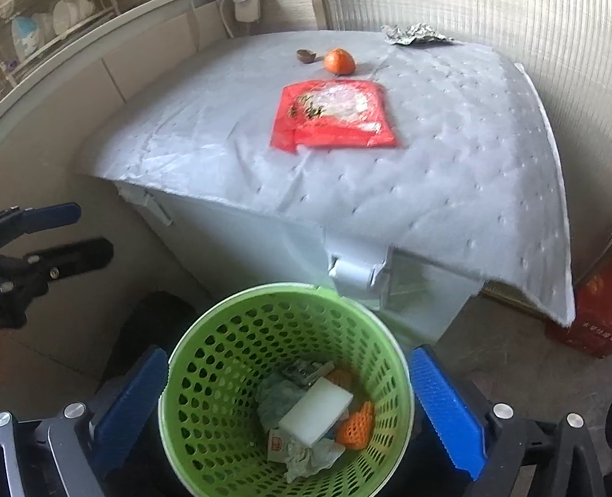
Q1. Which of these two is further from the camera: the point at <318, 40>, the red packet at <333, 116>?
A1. The point at <318, 40>.

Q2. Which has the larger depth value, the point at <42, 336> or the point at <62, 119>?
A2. The point at <42, 336>.

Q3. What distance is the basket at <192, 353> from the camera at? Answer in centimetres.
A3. Around 32.0 cm.

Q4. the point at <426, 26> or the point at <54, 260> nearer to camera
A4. The point at <54, 260>.

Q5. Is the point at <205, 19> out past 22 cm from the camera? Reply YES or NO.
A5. YES.

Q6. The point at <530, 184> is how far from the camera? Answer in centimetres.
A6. Around 15.9 cm.

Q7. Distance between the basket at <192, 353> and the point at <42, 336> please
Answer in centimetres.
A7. Around 33.1 cm.

